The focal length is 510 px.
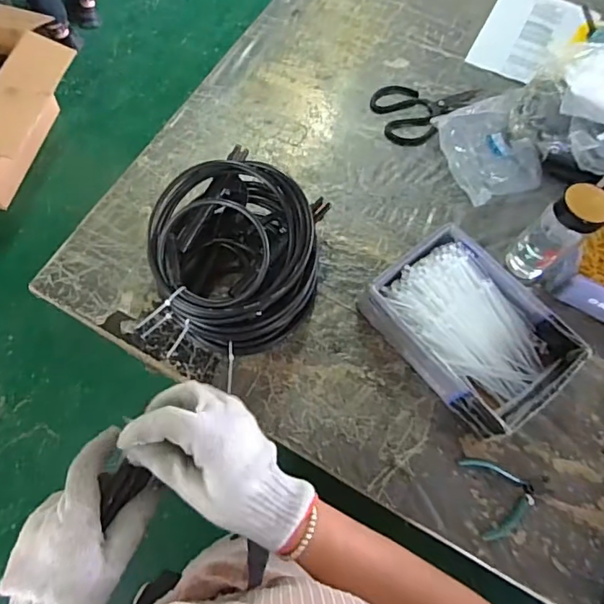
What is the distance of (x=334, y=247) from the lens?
2.730ft

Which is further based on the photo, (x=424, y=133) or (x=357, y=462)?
(x=424, y=133)

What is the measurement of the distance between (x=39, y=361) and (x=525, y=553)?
126.1 cm

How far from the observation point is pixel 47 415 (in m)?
1.384

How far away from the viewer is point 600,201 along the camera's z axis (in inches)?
27.68

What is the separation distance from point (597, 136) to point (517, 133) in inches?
4.59

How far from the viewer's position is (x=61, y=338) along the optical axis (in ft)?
4.767

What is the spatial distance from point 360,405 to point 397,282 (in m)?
0.188

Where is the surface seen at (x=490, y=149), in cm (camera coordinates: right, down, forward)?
(33.4, -28.0, 94.6)

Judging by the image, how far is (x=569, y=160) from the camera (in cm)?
87.7

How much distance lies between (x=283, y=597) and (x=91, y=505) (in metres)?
0.152

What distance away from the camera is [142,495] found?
1.344 ft

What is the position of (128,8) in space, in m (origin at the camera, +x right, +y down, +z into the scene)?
(-0.738, -1.246, 1.980)

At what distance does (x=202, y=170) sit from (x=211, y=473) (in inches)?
17.13

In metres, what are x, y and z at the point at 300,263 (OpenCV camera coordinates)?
(-0.005, -0.054, 0.687)

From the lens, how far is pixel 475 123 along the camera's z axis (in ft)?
3.042

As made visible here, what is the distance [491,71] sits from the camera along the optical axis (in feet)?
3.342

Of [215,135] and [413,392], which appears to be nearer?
[413,392]

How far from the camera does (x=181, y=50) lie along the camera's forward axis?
75.93 inches

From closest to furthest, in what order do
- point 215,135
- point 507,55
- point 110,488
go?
point 110,488 → point 215,135 → point 507,55

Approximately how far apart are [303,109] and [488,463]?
652mm

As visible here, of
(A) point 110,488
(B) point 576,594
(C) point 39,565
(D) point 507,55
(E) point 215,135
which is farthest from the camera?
(D) point 507,55

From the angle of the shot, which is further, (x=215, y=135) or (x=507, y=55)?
(x=507, y=55)
